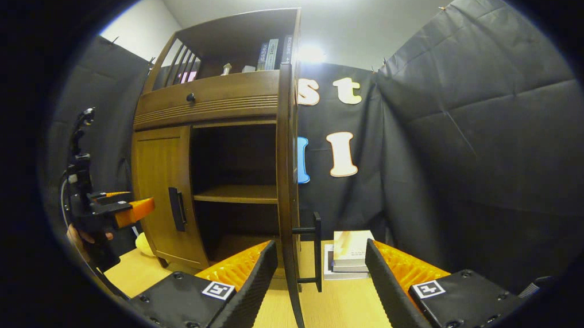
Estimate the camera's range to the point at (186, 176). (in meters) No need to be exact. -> ~0.46 meters.
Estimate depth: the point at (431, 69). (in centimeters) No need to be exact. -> ~58 centimeters.
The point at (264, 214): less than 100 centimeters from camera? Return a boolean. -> True
